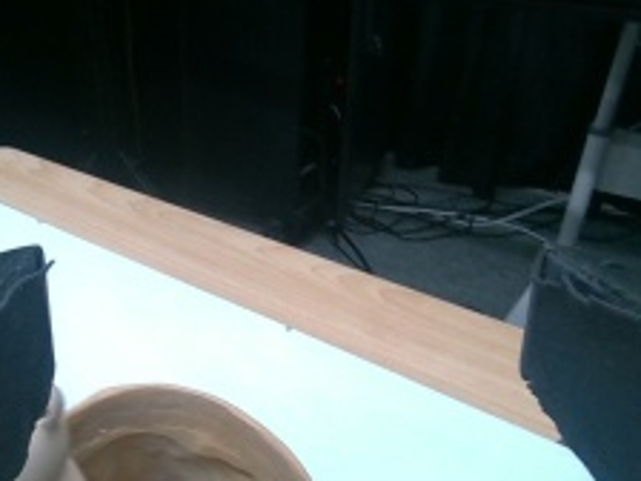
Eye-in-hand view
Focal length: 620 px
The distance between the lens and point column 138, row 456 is 17.8 centimetres.
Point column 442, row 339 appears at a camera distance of 35.4 centimetres.
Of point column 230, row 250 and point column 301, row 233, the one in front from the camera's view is point column 230, row 250.
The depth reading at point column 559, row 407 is 9.2 centimetres.
